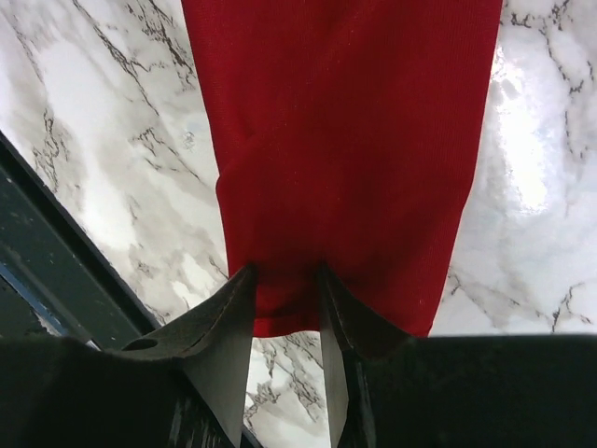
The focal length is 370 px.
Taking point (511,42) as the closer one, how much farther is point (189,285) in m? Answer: approximately 0.087m
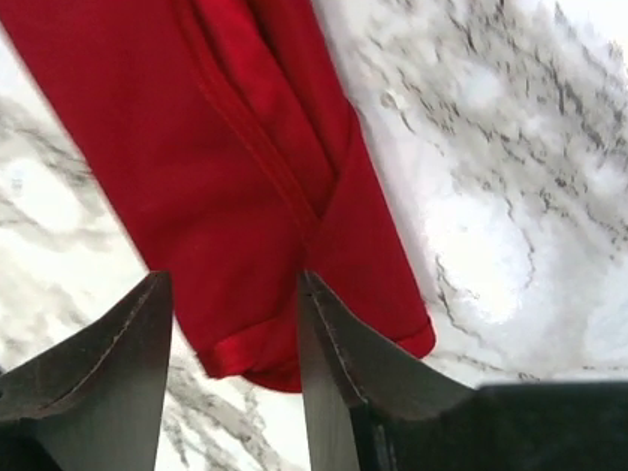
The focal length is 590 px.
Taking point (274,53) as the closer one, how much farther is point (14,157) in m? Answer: approximately 0.047m
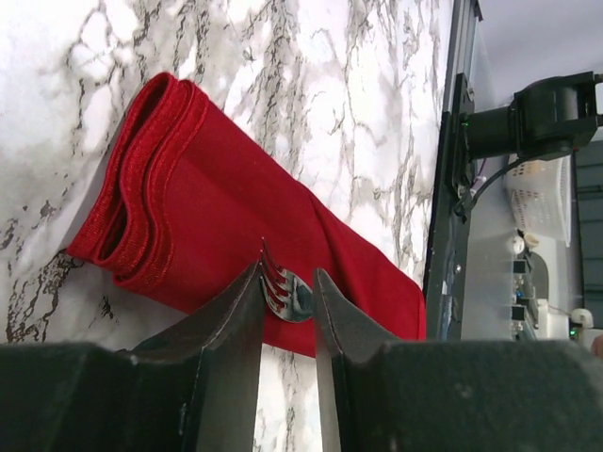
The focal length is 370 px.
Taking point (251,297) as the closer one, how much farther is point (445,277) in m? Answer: approximately 0.323m
